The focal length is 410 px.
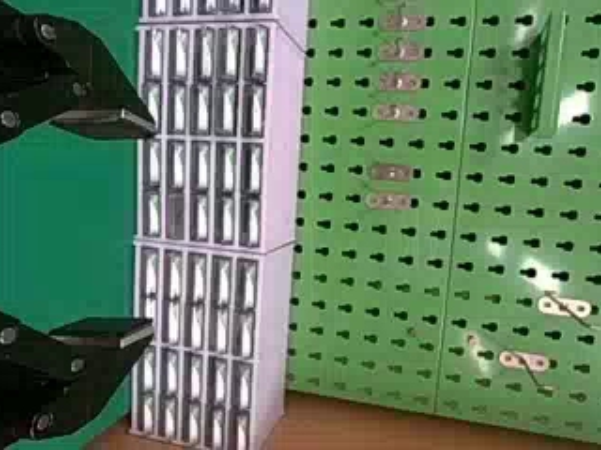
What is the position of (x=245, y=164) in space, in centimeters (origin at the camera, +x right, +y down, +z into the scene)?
(-8.0, -9.0, 60.4)

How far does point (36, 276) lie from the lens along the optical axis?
0.505 metres

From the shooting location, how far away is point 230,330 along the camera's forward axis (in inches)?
24.59

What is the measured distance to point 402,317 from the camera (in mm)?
732

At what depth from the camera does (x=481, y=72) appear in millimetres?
635

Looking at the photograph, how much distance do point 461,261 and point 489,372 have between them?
0.198 m

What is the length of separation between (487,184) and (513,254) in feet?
0.402

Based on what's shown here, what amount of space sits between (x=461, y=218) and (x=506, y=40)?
0.292 metres

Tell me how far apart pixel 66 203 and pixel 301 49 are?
1.429 feet

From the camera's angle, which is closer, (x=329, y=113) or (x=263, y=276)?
(x=263, y=276)

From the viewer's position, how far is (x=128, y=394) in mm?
685

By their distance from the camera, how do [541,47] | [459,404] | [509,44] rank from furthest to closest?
1. [459,404]
2. [509,44]
3. [541,47]

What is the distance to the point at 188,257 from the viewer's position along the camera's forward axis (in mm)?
639

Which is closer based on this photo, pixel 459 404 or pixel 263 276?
pixel 263 276

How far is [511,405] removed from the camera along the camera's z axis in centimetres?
66.1

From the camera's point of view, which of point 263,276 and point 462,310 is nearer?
point 263,276

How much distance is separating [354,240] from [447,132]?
0.799 ft

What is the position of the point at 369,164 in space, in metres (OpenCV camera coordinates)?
(0.120, -0.106, 0.701)

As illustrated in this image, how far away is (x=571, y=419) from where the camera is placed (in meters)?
0.635

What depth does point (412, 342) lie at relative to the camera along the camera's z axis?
70.3 centimetres

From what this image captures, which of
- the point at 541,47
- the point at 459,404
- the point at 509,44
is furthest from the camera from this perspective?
the point at 459,404

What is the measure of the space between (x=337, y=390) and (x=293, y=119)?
49.9cm

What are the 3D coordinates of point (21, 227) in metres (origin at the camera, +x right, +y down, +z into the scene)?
(-0.318, 0.003, 0.482)
